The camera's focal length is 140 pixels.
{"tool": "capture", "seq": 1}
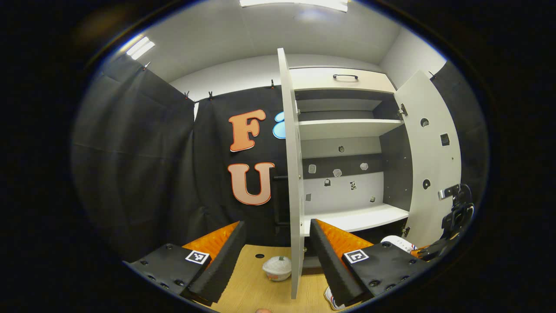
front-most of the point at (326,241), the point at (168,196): point at (326,241)
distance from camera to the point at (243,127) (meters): 0.912
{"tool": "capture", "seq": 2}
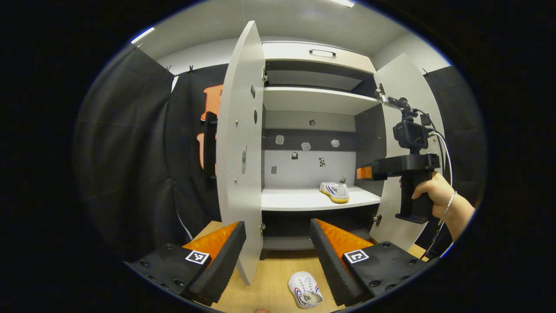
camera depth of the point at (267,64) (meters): 0.433
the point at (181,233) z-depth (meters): 0.688
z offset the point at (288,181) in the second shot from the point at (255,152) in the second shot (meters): 0.315
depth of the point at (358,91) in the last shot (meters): 0.536
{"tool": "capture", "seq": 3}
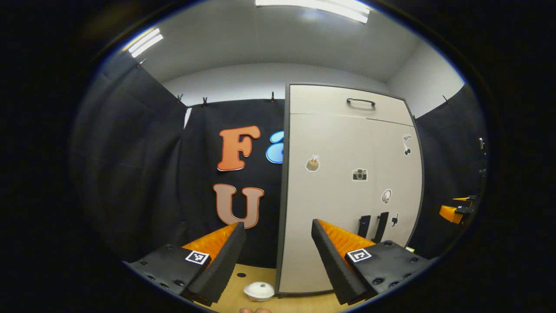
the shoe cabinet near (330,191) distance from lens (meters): 0.374
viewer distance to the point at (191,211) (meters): 0.672
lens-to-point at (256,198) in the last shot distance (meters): 0.745
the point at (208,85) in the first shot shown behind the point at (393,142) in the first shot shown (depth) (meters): 1.282
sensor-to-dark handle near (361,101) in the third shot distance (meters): 0.438
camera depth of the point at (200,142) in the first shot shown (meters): 0.918
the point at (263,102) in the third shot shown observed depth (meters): 0.950
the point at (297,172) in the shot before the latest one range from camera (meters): 0.664
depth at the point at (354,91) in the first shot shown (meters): 0.456
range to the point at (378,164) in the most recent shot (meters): 0.374
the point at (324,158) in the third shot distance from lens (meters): 0.399
